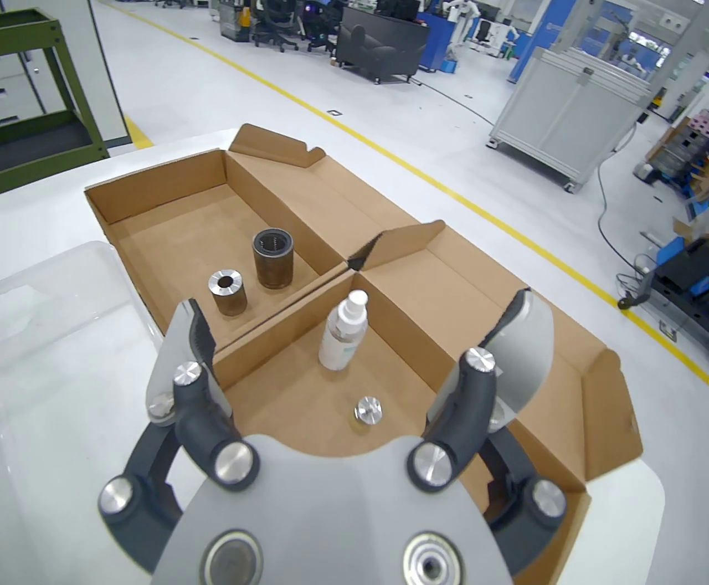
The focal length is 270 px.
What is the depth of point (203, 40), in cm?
305.8
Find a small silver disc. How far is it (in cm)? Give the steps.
Pixel: (369, 411)
Edges: (354, 411), (381, 411)
Size in the image = 381 − 354 = 27 px
Physical size ≈ 2.7 cm
Distance from the camera = focal length × physical size / size in the image = 270 × 2.7 / 27 = 27.0 cm
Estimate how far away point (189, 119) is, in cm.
181.0
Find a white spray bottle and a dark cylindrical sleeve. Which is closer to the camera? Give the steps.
White spray bottle: pixel (343, 335), depth ≈ 25.0 cm
Dark cylindrical sleeve: pixel (271, 257), depth ≈ 32.3 cm
Depths: 25.0 < 32.3
Answer: white spray bottle
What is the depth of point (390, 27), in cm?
267.7
